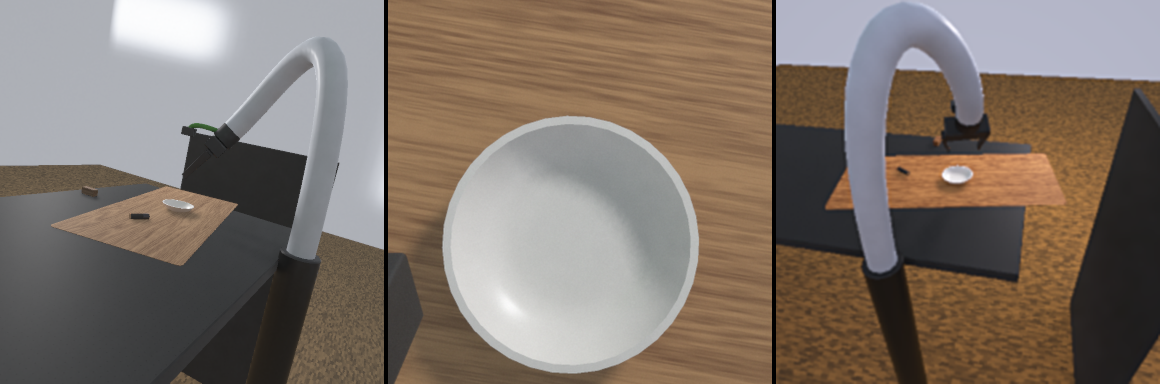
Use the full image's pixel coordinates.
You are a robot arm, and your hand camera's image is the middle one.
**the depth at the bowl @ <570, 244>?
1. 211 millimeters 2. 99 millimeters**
1. 211 millimeters

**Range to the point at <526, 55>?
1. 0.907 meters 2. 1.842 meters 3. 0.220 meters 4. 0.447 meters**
3. 0.220 meters

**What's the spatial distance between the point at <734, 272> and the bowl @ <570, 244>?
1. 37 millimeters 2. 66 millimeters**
2. 66 millimeters

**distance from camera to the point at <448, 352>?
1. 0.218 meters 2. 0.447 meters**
1. 0.218 meters

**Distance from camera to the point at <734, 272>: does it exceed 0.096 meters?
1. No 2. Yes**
2. Yes

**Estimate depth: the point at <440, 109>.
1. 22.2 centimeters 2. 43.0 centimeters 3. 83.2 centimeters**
1. 22.2 centimeters

